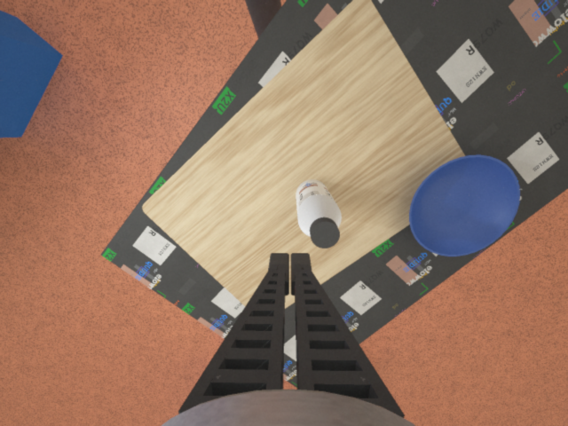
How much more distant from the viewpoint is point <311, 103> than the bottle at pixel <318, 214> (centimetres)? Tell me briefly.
Roughly 8.9 cm farther from the camera.
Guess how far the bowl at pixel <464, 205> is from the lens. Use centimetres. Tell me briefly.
About 39.4 cm.
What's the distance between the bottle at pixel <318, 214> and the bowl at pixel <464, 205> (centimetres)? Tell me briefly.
About 28.6 cm.
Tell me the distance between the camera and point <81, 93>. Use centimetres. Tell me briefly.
Roughly 115.8 cm.
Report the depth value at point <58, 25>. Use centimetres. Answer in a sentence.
The depth is 107.0 cm.
